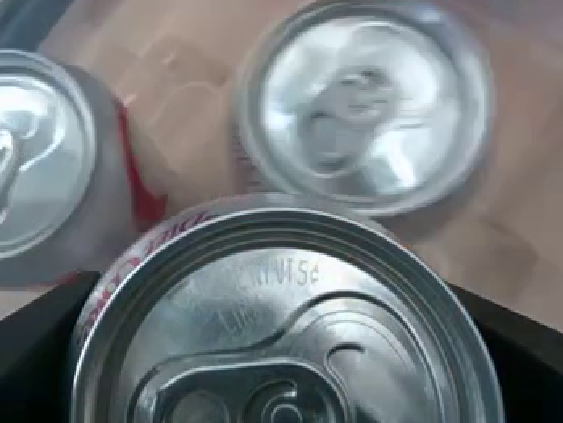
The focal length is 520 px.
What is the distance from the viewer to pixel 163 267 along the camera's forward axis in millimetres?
74

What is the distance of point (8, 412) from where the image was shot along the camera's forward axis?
61 mm

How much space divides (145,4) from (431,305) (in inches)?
9.61

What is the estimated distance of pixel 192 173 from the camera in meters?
0.250

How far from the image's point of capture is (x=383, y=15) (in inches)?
8.42

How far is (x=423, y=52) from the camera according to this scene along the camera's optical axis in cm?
21.2

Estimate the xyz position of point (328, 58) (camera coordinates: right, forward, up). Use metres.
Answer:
(0.018, 0.210, 0.060)

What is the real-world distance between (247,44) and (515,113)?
0.129 meters

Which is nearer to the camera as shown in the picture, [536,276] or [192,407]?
[192,407]

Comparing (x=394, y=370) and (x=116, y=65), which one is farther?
(x=116, y=65)

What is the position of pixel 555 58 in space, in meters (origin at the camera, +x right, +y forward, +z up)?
(0.124, 0.256, 0.070)

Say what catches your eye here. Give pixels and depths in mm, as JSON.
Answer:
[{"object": "silver can", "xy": [286, 346], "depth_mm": 74}]

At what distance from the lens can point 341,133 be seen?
8.14 inches

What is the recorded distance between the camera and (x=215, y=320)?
0.244 ft

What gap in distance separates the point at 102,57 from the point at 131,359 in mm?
227

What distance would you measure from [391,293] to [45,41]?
0.256 meters

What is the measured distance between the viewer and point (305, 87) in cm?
20.7

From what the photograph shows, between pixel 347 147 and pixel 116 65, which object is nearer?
pixel 347 147
